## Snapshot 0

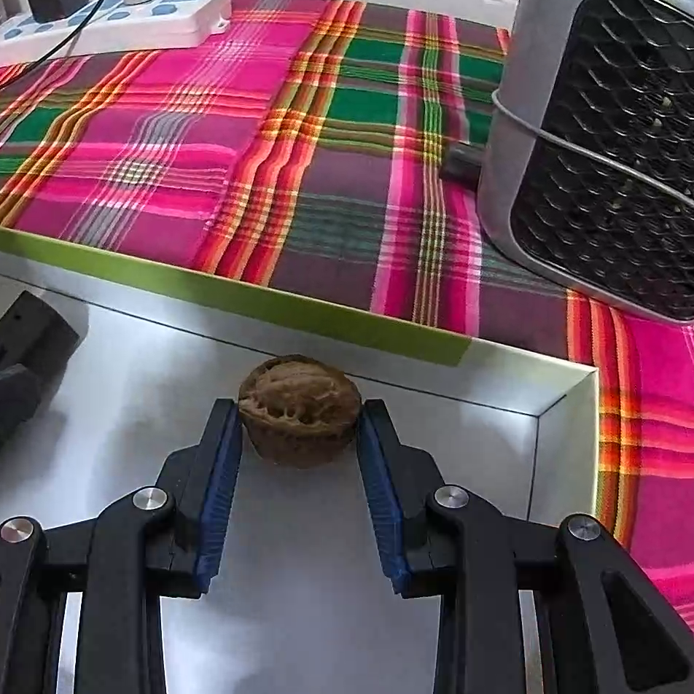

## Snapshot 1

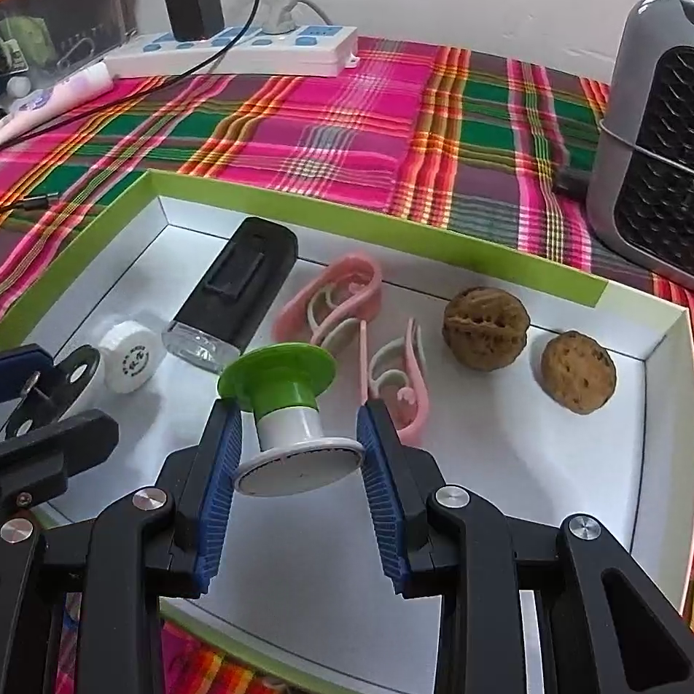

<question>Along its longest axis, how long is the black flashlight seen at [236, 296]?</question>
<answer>Roughly 6.6cm</answer>
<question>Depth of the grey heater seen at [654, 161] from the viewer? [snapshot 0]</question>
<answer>Roughly 9.2cm</answer>
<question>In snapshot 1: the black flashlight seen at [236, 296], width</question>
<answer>Roughly 2.7cm</answer>
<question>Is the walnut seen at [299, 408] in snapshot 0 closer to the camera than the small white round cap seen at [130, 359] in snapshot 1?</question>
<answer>Yep</answer>
